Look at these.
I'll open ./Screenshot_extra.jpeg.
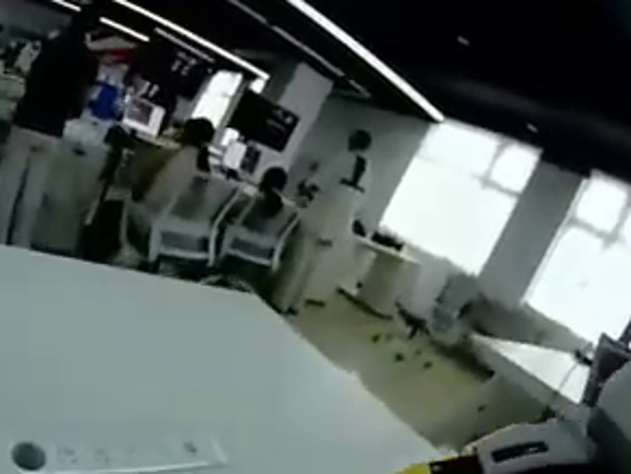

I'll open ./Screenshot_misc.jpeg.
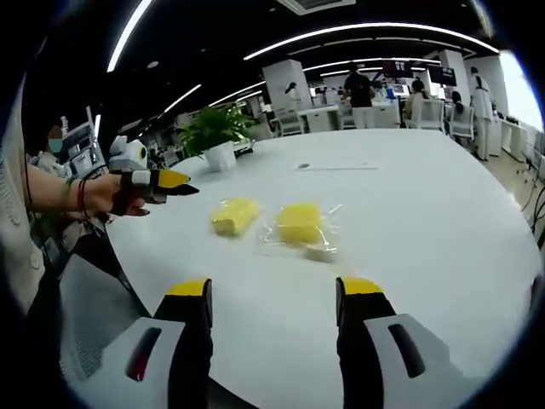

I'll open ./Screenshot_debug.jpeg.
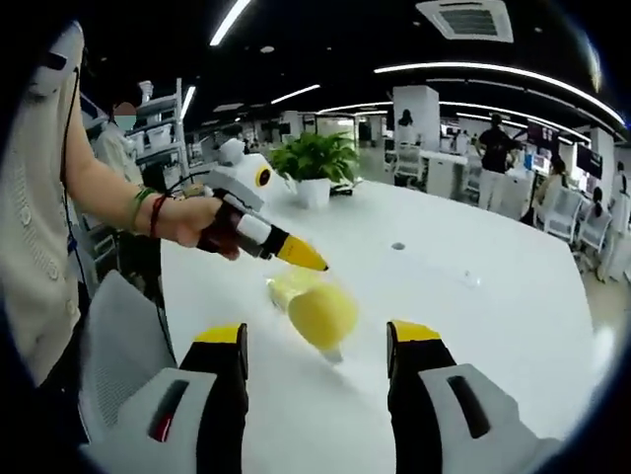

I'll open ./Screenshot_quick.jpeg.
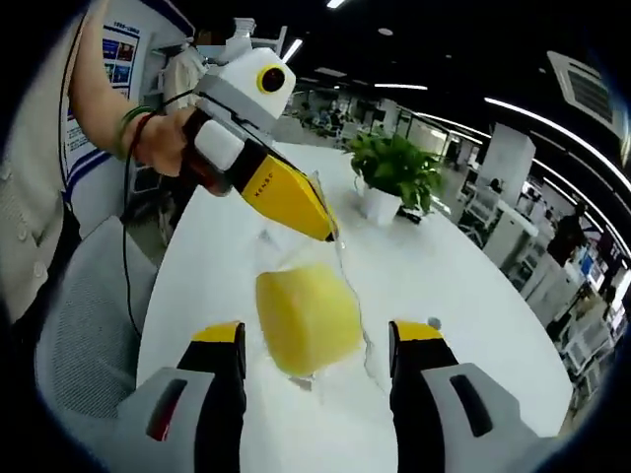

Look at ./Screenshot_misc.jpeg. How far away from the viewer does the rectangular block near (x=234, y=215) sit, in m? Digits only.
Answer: 0.37
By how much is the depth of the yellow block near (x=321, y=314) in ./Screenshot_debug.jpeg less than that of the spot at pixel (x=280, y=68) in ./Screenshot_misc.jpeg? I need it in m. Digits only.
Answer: 4.34
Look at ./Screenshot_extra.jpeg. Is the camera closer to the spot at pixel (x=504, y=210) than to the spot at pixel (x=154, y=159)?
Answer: no
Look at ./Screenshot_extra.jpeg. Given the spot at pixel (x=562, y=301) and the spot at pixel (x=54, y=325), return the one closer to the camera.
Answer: spot at pixel (x=54, y=325)
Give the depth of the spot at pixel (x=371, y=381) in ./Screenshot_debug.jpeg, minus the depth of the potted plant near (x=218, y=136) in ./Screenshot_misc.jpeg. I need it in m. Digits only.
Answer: -0.53
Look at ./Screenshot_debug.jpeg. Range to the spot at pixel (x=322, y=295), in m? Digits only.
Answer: 0.21
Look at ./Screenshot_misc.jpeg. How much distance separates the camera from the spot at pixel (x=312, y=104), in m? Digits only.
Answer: 5.10
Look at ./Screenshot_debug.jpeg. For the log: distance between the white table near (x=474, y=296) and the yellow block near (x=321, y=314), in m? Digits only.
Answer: 0.37
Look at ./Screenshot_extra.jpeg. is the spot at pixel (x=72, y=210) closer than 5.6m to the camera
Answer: yes
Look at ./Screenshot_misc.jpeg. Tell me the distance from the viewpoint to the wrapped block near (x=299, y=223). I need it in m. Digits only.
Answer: 0.29
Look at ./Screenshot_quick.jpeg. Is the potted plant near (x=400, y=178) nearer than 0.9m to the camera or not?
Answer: yes
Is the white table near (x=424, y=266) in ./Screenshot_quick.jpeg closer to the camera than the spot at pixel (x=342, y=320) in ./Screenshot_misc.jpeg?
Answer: no
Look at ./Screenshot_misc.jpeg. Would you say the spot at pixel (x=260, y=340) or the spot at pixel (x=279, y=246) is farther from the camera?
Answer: spot at pixel (x=279, y=246)
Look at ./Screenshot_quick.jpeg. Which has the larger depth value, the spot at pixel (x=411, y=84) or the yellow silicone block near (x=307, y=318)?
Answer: spot at pixel (x=411, y=84)
